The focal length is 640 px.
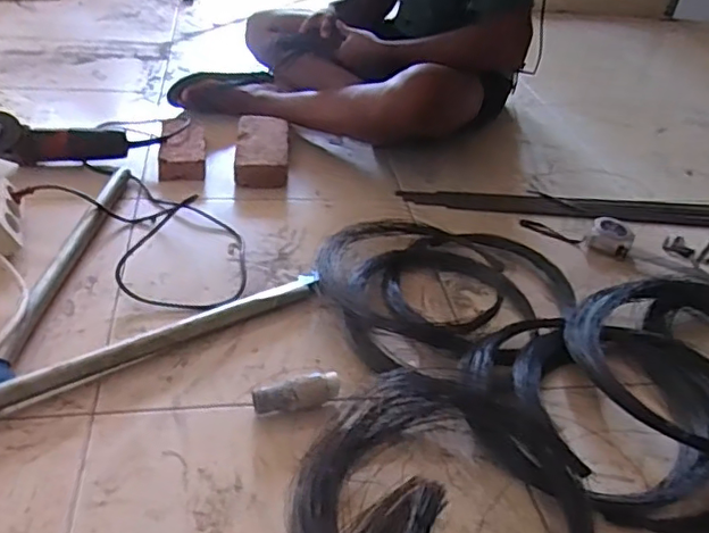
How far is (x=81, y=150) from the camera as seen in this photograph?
1190mm

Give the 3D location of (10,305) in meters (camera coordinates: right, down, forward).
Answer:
(-0.478, 0.054, 0.894)

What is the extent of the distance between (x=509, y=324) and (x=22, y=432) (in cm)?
62.6

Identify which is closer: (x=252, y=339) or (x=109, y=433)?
(x=109, y=433)

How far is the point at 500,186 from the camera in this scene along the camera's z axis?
121.3 cm

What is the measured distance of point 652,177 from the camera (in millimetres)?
1248

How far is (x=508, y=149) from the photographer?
4.309ft

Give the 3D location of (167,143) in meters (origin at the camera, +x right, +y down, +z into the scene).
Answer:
(-0.352, -0.231, 1.210)

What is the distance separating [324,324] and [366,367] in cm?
9.7

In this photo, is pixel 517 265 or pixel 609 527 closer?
pixel 609 527

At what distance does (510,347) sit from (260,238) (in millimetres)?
435

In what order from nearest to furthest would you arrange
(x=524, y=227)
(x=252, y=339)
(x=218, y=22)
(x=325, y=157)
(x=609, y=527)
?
1. (x=609, y=527)
2. (x=252, y=339)
3. (x=524, y=227)
4. (x=325, y=157)
5. (x=218, y=22)

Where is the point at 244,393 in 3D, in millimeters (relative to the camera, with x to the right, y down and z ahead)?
(-136, 158, 797)

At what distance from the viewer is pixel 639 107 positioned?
59.50 inches

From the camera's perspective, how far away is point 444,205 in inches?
46.12

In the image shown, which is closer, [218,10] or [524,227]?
[524,227]

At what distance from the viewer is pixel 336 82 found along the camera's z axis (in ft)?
4.236

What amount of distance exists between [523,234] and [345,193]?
0.327 meters

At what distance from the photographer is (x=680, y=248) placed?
3.558ft

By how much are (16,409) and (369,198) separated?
2.189 ft

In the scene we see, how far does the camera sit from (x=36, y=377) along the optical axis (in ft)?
2.489

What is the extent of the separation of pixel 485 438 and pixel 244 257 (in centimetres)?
47.0

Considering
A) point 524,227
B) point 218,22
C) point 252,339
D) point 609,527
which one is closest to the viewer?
point 609,527
